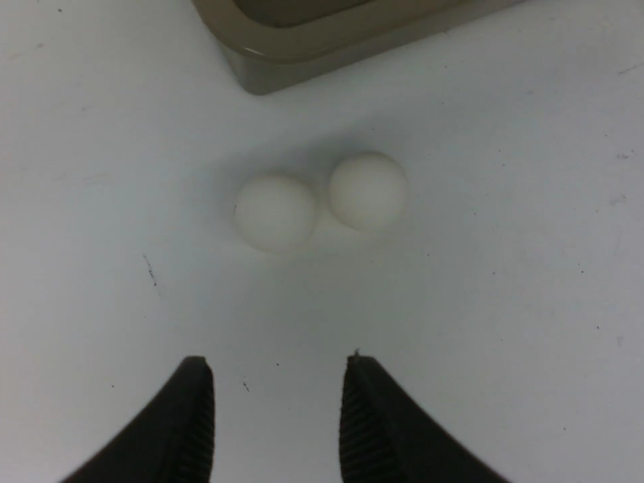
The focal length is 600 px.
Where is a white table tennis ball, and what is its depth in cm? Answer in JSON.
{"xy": [367, 190], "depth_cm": 29.4}
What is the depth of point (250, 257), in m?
0.305
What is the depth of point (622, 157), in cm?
36.2
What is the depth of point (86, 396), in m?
0.274
